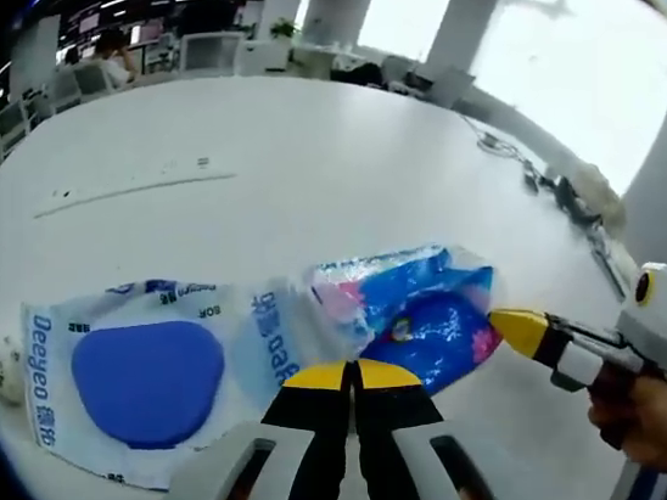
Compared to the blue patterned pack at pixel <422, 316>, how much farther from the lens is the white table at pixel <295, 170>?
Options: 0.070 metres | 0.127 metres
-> 0.127 metres
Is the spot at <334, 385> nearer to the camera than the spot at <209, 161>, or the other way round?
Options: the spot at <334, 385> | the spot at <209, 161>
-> the spot at <334, 385>
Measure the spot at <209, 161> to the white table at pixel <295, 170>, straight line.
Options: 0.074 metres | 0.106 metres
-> 0.106 metres
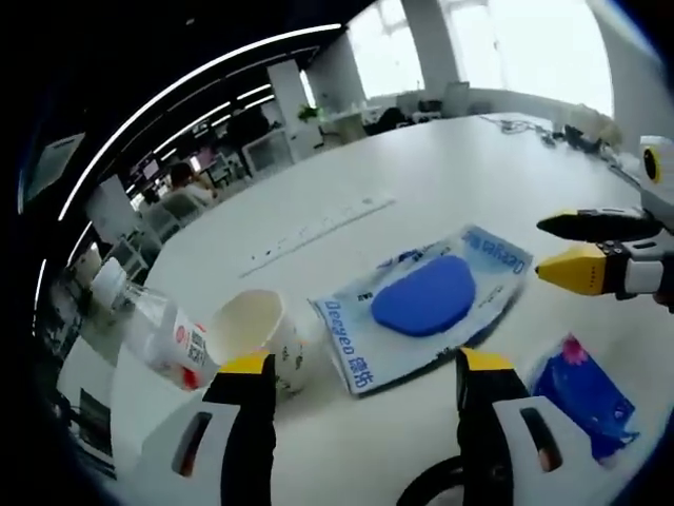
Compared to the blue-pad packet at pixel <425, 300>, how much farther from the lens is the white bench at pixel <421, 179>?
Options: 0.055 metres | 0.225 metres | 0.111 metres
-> 0.225 metres
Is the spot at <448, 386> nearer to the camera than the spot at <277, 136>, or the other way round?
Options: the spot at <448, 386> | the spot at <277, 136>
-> the spot at <448, 386>
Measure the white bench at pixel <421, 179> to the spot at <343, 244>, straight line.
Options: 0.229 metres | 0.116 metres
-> 0.229 metres
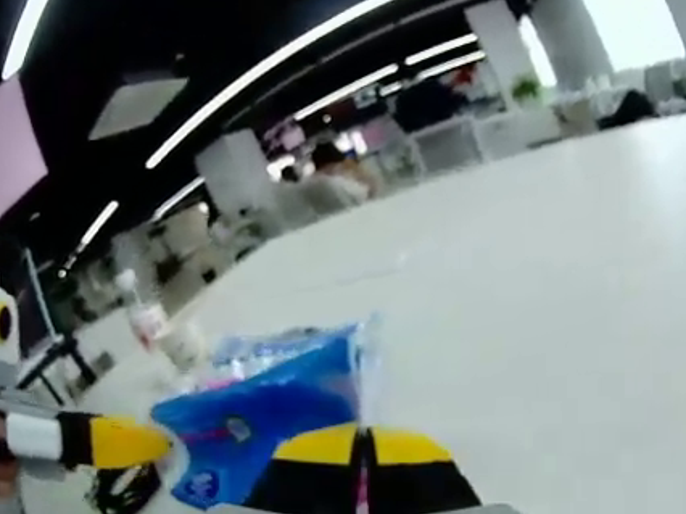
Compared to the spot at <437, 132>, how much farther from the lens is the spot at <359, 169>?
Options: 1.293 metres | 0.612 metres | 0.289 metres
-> 0.612 metres
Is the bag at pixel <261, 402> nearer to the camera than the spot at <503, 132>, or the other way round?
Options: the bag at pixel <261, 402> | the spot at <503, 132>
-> the bag at pixel <261, 402>
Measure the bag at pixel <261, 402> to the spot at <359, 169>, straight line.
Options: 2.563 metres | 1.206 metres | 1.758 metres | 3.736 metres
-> 2.563 metres
